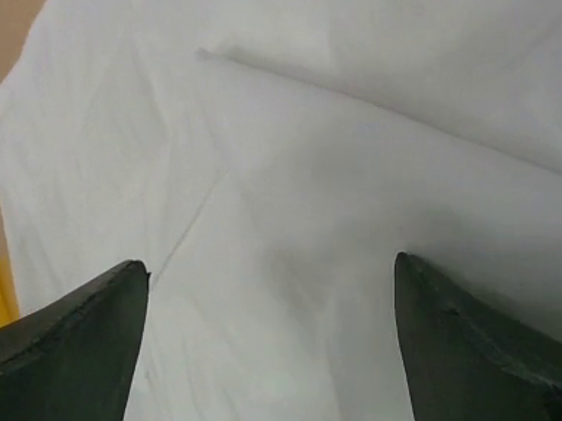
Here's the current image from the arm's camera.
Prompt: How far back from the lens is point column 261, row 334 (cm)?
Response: 21.8 cm

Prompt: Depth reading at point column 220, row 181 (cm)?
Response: 22.9 cm

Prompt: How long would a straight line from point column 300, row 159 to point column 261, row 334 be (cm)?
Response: 7.2 cm

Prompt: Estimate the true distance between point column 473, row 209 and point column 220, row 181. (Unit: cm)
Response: 11.5 cm

